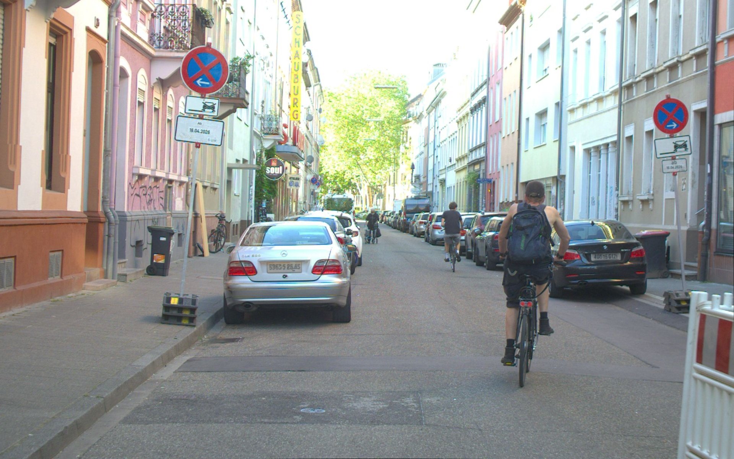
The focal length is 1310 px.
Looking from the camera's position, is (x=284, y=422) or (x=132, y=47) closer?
(x=284, y=422)

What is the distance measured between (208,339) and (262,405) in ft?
18.7

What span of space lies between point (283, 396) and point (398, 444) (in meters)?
2.32

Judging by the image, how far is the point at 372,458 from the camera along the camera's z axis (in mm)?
8073

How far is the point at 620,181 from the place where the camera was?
3984 centimetres

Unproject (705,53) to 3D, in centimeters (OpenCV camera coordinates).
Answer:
(771, -384, 2966)

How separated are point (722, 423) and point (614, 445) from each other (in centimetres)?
237

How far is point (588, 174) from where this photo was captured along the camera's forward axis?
45475mm

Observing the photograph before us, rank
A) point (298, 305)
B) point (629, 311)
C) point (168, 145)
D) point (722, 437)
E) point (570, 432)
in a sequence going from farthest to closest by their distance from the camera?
1. point (168, 145)
2. point (629, 311)
3. point (298, 305)
4. point (570, 432)
5. point (722, 437)

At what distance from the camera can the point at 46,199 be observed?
56.7ft

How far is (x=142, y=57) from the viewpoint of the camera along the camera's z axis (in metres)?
23.9

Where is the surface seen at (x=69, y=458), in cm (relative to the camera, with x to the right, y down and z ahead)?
(-183, 144, 813)

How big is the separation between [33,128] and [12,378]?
6.70 metres

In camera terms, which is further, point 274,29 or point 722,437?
point 274,29

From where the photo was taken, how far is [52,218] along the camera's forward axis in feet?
56.5

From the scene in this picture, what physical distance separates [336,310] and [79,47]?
541 cm

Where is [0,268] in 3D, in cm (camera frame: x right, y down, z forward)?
(-416, 50, 1498)

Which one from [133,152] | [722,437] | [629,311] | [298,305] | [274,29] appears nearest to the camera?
[722,437]

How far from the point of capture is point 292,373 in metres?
12.3

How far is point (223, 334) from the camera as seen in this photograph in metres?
16.4

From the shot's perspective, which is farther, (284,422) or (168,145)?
(168,145)

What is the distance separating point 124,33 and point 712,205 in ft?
48.1

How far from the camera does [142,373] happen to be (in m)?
11.3
